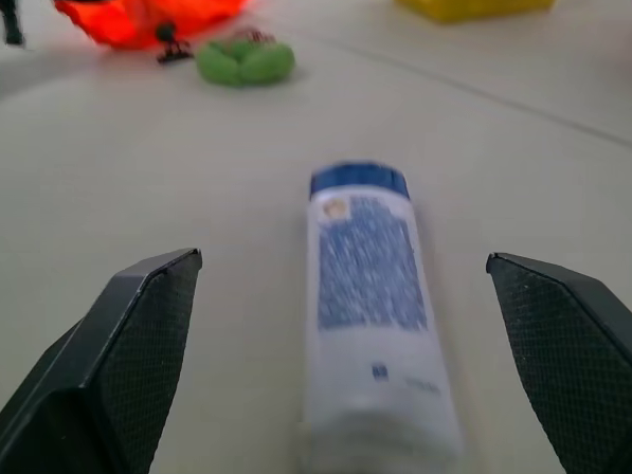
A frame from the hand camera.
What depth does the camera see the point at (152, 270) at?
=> 7.7 cm.
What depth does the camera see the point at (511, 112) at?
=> 27.0 cm.
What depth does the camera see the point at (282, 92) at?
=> 30.9 cm.
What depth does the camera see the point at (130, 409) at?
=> 6.4 cm.
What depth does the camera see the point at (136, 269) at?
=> 7.8 cm.
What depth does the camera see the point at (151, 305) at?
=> 7.2 cm.
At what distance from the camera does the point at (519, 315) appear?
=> 8.9 cm.
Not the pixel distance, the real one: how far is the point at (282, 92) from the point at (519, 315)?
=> 26.1 cm.
